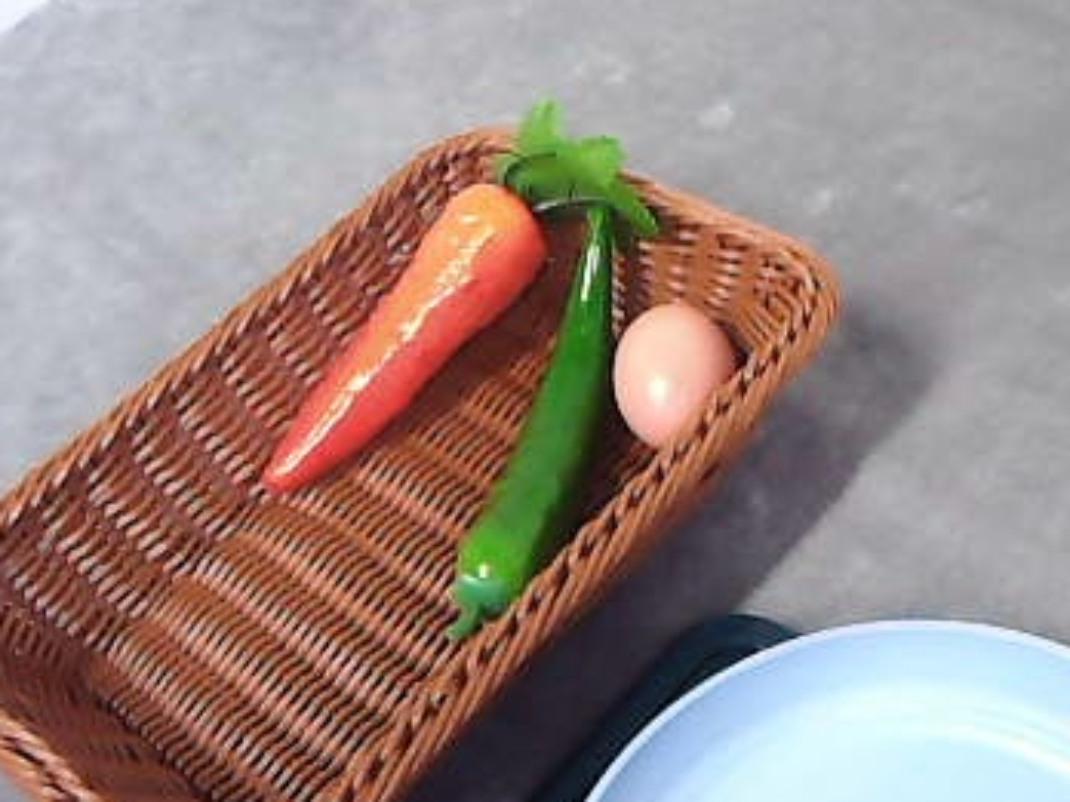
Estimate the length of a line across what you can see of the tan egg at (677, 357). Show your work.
Physical size ≈ 4.5 cm
Opposite edges: (621, 414), (713, 322)
Size in pixels = √((713 - 621)² + (414 - 322)²) = 130 px
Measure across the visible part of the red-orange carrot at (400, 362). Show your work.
Physical size ≈ 12.7 cm
Opposite edges: (317, 478), (519, 200)
Size in pixels = √((519 - 317)² + (478 - 200)²) = 344 px
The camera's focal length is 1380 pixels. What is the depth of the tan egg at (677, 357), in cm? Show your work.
Depth = focal length × physical size / size in pixels = 1380 × 4.5 / 130 = 47.8 cm
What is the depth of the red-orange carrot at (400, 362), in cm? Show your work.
Depth = focal length × physical size / size in pixels = 1380 × 12.7 / 344 = 50.9 cm
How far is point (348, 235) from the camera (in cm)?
52.8
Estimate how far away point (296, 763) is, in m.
0.451
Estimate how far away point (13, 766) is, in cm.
40.1
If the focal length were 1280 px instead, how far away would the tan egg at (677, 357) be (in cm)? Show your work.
Depth = focal length × physical size / size in pixels = 1280 × 4.5 / 130 = 44.3 cm
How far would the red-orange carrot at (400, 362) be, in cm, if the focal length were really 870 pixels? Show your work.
Depth = focal length × physical size / size in pixels = 870 × 12.7 / 344 = 32.1 cm
